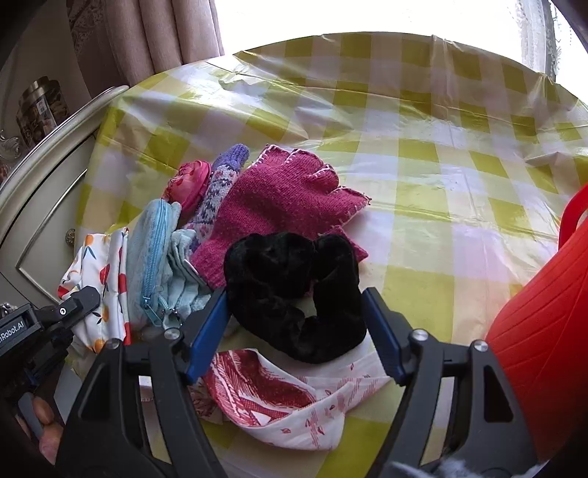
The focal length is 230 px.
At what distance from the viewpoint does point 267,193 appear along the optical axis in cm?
16.5

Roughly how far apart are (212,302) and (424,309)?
0.133m

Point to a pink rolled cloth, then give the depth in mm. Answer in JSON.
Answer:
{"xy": [191, 179], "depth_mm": 206}

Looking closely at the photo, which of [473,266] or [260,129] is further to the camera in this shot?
[260,129]

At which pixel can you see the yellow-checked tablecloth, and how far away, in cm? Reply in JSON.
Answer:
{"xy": [423, 147], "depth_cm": 26.6}

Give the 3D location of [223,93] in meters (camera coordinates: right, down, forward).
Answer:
(-0.119, -0.218, 0.304)

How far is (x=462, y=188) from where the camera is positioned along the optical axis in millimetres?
201

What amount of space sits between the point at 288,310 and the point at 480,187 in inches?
9.83

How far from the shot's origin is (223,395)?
79 mm

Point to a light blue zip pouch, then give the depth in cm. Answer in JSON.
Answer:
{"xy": [154, 257], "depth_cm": 12.8}

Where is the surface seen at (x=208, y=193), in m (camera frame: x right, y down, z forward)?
(-0.077, -0.030, 0.185)

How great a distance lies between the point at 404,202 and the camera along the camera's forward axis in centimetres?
20.3

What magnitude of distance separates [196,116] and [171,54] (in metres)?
0.173

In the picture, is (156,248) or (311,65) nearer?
(156,248)

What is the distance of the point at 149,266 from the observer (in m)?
0.125

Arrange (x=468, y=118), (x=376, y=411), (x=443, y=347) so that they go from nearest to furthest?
1. (x=443, y=347)
2. (x=376, y=411)
3. (x=468, y=118)

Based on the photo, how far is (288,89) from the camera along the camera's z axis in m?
0.344

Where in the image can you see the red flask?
(543, 331)

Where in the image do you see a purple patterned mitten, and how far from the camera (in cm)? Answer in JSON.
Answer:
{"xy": [224, 179], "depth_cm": 18.3}

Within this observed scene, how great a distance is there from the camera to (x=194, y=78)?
0.953ft

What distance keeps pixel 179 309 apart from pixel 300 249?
0.091 m

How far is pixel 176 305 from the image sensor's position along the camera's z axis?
13.3 cm

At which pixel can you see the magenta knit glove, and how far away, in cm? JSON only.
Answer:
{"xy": [286, 194], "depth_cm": 16.7}
